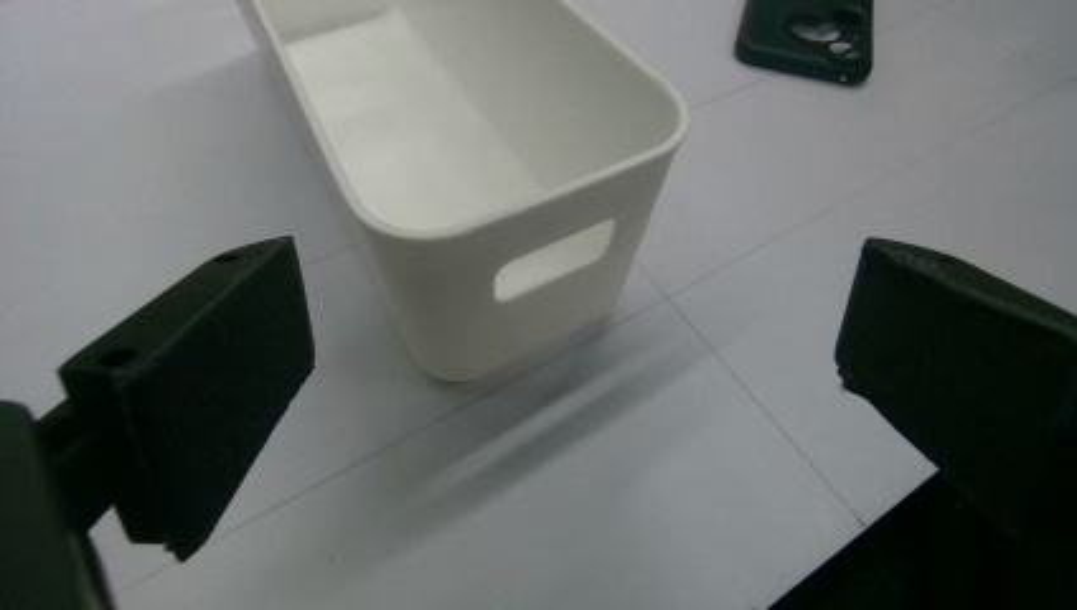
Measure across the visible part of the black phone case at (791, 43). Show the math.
Actual size ≈ 8.0 cm
Opposite edges: (737, 43), (869, 43)
Apparent size = 869 - 737 = 132 px
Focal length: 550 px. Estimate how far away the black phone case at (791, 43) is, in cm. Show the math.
Distance = focal length * actual size / apparent size = 550 * 8.0 / 132 = 33.3 cm
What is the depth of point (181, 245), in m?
0.243
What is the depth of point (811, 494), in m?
0.191
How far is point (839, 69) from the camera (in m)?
0.315
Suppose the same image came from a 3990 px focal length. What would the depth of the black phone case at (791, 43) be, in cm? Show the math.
Distance = focal length * actual size / apparent size = 3990 * 8.0 / 132 = 241.8 cm
